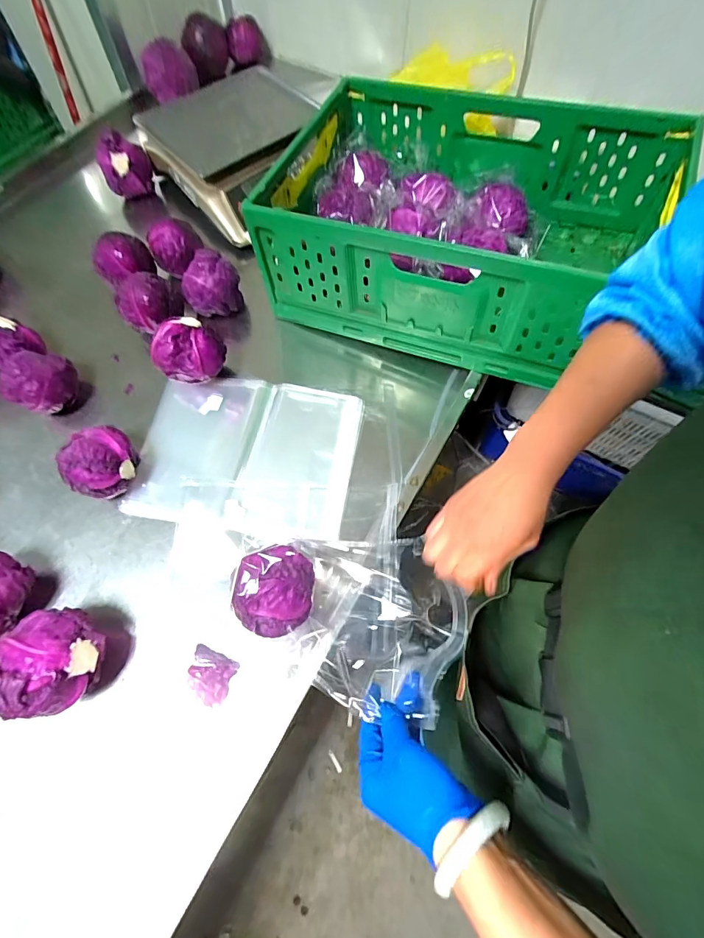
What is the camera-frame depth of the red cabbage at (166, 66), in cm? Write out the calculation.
Edges: (156, 38), (178, 98)
True size parallel to the image plane ≈ 14.3 cm
Size in the image = √((178 − 156)² + (98 − 38)²) = 64 px
Focal length ≈ 410 px
Depth = focal length × true size ÷ size in the image = 410 × 14.3 ÷ 64 = 91.6 cm
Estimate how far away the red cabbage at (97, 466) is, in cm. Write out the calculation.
Edges: (56, 462), (139, 462)
True size parallel to the image plane ≈ 12.4 cm
Size in the image = 139 − 56 = 83 px
Depth = focal length × true size ÷ size in the image = 410 × 12.4 ÷ 83 = 61.3 cm
